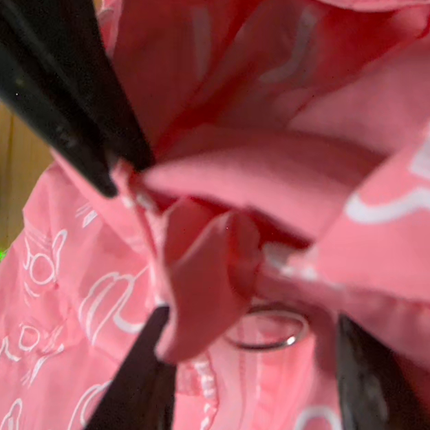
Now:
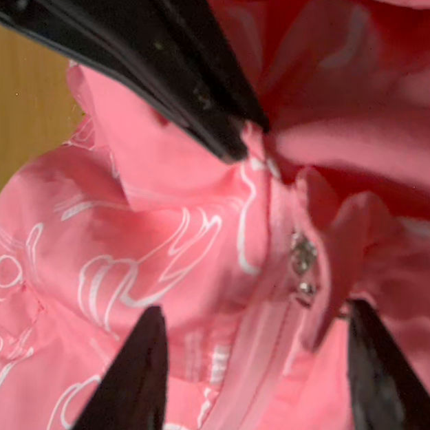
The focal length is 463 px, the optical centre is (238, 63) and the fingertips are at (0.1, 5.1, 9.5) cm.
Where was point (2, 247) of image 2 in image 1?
[37, 245]
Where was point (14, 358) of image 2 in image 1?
[47, 352]
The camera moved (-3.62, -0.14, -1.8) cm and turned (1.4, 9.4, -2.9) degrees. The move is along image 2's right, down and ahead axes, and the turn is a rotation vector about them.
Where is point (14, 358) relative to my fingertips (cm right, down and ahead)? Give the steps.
In image 1: (47, 352)
Lens distortion: small
Corrected for the turn = (47, 352) rotated by (-1.4, -9.4, 2.9) degrees = (-70, 382)
Disparity in x = -70 - 14 = -84 px
Pixels from centre = -70 - 238 = -308 px
Depth = (focal length * move right - pixels from centre * move ahead) / disparity = (463 * (-3.62) - (-308) * (-1.8)) / (-84) = (-1676.06 - 554.4) / (-84) = -2230.46 / (-84) = 26.6 cm
Right of the camera ~ -12.9 cm
Down from the camera ~ 15.9 cm
From the fingertips = (right, down, depth) - fingertips = (-12.9, 15.9, 26.6) - (0.1, 5.1, 9.5) = (-13.0, 10.8, 17.1) cm
Is that point where the fingertips would close? no
